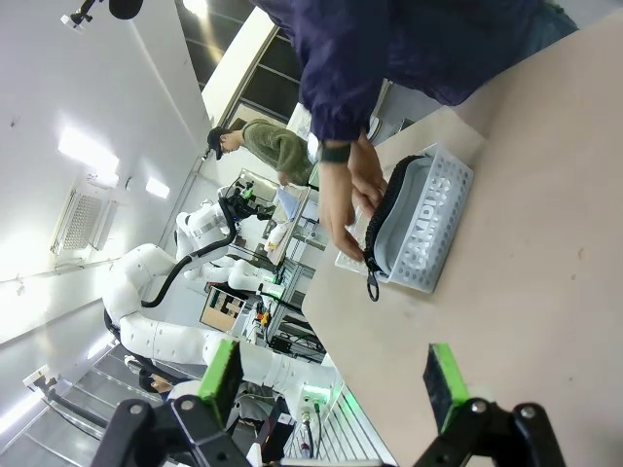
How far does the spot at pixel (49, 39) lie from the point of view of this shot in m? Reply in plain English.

The camera is 1.27 m from the spot at pixel (49, 39).

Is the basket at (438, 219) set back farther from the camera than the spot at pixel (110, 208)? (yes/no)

no

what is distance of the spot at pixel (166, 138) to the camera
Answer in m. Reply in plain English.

Estimated at 3.63 m.

